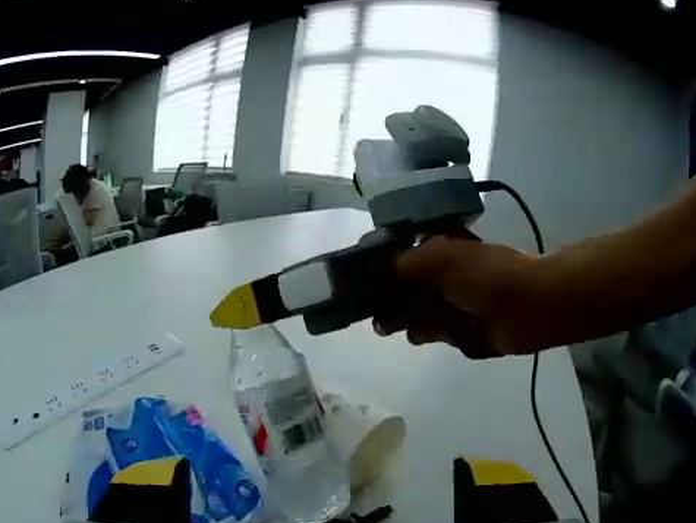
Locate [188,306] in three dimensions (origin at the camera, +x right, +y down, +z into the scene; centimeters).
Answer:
(-26.5, 6.7, 46.5)

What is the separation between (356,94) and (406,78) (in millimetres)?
518

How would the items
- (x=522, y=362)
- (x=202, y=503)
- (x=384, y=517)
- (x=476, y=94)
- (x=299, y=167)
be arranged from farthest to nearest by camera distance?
(x=299, y=167), (x=476, y=94), (x=522, y=362), (x=384, y=517), (x=202, y=503)

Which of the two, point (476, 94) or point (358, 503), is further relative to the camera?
point (476, 94)

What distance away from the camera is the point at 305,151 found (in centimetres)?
307.9

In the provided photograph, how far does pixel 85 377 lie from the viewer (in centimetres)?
26.5

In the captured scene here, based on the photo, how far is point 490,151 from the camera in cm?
200.0

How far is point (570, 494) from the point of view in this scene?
8.97 inches

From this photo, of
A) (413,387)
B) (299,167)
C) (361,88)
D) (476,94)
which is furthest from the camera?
(299,167)

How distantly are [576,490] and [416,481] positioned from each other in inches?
9.32

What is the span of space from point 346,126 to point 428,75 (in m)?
0.917

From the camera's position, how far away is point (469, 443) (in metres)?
0.306

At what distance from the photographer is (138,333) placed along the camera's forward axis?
14.65 inches

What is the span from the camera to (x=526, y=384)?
0.442 meters

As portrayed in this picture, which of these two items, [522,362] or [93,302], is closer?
[93,302]

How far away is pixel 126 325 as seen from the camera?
0.380 meters

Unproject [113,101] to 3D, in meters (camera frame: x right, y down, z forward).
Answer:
(-3.878, -2.989, 3.690)

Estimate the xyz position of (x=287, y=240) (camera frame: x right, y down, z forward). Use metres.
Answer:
(-0.169, -0.060, 0.872)

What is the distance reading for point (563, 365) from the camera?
0.528 metres

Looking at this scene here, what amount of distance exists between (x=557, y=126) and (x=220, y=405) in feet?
7.733

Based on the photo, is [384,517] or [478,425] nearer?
[384,517]

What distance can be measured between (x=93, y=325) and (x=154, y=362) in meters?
0.156

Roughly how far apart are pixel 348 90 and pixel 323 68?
44.7 cm
